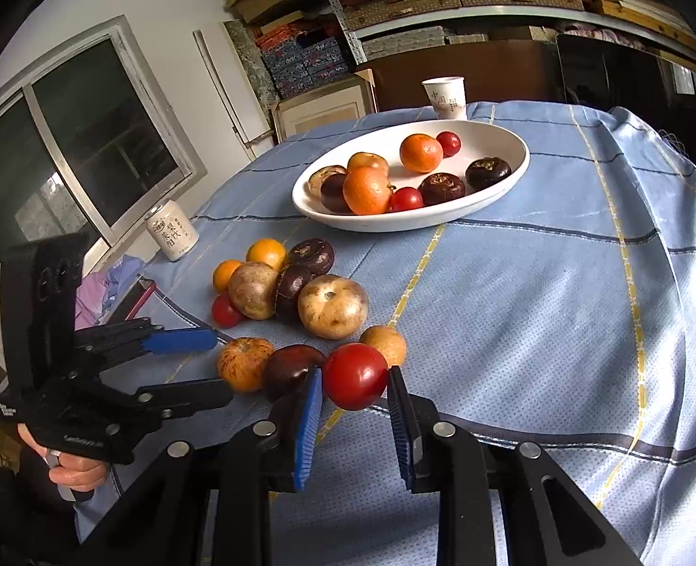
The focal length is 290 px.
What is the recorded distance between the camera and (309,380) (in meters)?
0.108

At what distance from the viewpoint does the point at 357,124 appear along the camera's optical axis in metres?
0.580

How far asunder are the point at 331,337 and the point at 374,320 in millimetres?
32

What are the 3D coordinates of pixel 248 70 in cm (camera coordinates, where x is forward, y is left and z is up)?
(127.1, 58.3, 124.5)

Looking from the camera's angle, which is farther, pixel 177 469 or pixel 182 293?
pixel 182 293

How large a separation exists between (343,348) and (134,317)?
377 millimetres

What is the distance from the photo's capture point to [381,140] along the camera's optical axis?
367mm

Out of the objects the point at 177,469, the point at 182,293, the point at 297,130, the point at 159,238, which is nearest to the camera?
the point at 177,469

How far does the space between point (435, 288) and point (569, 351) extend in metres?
0.096

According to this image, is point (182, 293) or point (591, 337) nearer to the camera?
point (591, 337)

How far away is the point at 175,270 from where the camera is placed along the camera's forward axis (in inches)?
14.97

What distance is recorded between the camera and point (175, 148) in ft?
3.876

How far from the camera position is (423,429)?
0.078 meters

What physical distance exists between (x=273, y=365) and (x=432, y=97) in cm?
47.3

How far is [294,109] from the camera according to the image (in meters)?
1.365

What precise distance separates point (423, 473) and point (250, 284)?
170 mm

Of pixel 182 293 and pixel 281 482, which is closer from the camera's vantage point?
pixel 281 482

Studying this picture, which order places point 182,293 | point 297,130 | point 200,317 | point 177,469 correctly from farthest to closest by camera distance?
point 297,130 → point 182,293 → point 200,317 → point 177,469

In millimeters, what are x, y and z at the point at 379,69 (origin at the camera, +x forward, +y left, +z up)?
(1080, -140, 1006)

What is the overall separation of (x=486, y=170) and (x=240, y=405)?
10.30 inches

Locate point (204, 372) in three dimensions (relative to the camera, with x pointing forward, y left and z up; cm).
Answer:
(20.3, 11.5, -7.0)

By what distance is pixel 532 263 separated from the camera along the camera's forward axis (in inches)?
6.63

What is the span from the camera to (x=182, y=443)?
64mm
